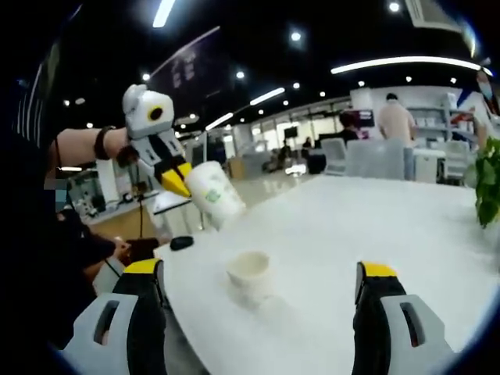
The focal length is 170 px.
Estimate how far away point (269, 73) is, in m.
3.417
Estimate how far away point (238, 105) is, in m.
5.214
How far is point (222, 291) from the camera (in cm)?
32.5
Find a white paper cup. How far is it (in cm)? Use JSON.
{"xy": [214, 194], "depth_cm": 21.2}
